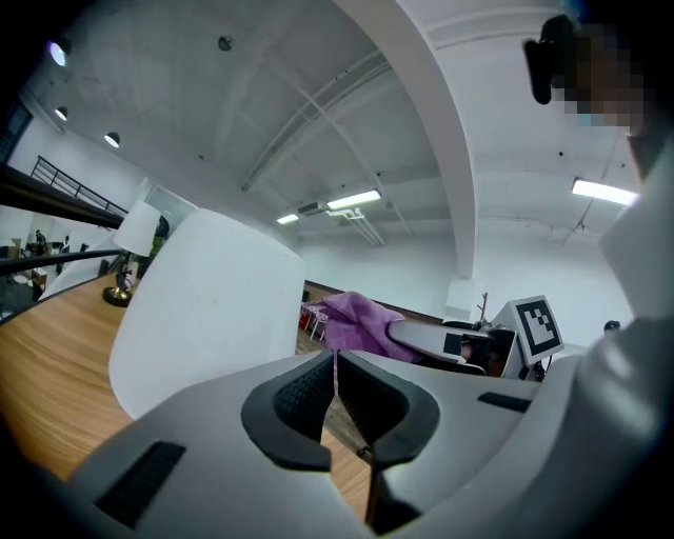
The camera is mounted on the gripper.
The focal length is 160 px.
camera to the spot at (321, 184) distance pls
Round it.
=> 12 feet.
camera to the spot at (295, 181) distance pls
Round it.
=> 12 feet.
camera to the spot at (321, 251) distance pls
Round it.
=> 17 feet.
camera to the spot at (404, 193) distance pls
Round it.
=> 9 feet.
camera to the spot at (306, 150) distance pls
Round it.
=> 9 feet.
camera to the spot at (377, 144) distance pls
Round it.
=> 7 feet.
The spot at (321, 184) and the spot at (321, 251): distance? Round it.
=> 7 feet.
